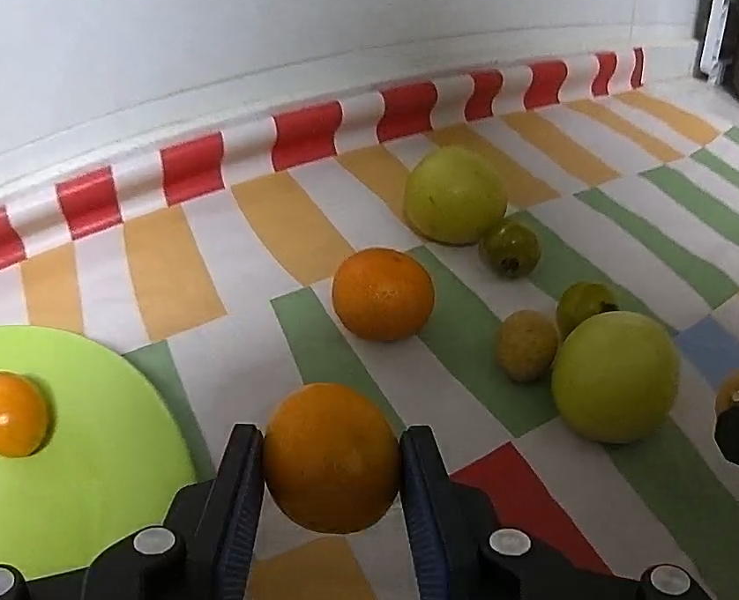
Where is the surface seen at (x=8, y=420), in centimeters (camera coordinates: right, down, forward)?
(-13.3, 4.5, 16.6)

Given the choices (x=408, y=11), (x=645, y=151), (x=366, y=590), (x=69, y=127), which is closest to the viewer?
(x=366, y=590)

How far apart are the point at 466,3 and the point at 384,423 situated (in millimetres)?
346

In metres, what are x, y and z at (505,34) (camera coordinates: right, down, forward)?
(0.111, -0.209, 0.383)

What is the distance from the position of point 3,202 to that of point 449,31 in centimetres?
32.1

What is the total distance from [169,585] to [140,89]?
291 mm

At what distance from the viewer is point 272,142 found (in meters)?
0.319

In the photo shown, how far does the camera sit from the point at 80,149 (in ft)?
0.927

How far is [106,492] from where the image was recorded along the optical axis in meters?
0.165

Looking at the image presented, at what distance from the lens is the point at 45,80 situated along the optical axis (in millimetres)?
247

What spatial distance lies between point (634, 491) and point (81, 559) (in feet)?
0.649

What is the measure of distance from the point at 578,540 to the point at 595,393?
2.02 inches

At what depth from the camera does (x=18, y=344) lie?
0.207 m

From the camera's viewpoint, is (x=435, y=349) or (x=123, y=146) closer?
(x=435, y=349)

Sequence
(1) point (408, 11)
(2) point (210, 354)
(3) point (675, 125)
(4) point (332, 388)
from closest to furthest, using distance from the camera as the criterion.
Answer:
(4) point (332, 388), (2) point (210, 354), (1) point (408, 11), (3) point (675, 125)

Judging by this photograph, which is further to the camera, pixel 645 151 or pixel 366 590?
pixel 645 151

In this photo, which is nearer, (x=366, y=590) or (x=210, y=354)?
(x=366, y=590)

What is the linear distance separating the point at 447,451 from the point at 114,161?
0.785 feet

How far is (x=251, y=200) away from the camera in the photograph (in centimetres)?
31.3

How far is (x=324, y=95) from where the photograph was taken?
331 mm

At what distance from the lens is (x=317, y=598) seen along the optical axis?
15.2cm

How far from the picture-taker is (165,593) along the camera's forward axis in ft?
0.218

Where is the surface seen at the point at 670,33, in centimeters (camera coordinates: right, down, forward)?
(33.7, -29.2, 47.9)
